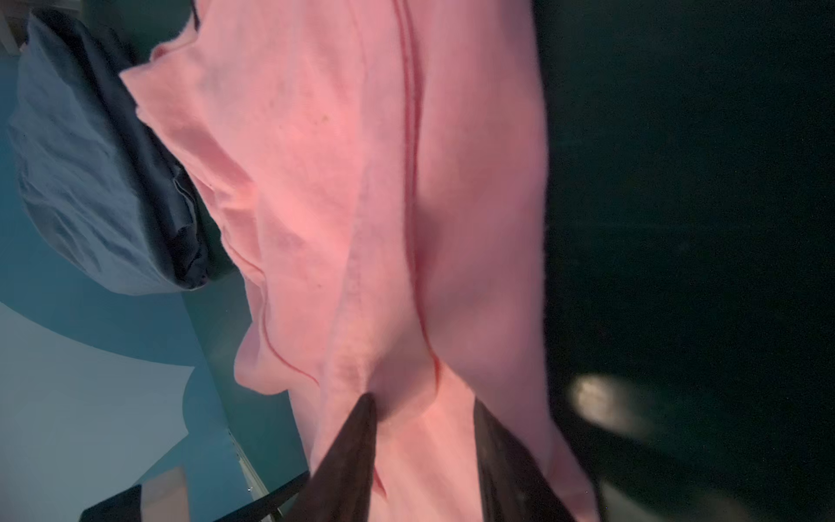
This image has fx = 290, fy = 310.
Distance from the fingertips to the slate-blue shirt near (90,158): 336 mm.
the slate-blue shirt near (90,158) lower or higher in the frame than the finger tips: Higher.
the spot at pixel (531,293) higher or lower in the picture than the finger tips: Higher.
